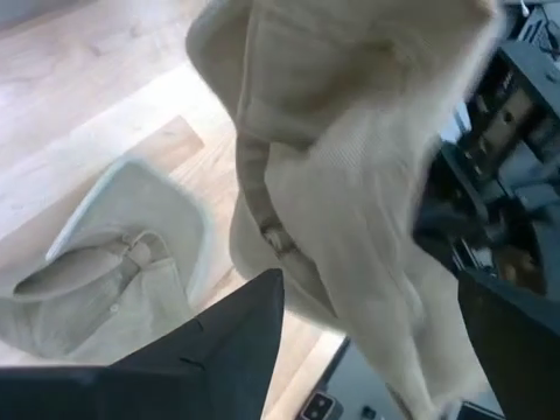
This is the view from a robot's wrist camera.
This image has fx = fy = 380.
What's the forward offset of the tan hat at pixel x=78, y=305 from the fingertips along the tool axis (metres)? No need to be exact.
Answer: 0.22
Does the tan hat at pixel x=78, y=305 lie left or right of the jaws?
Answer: left
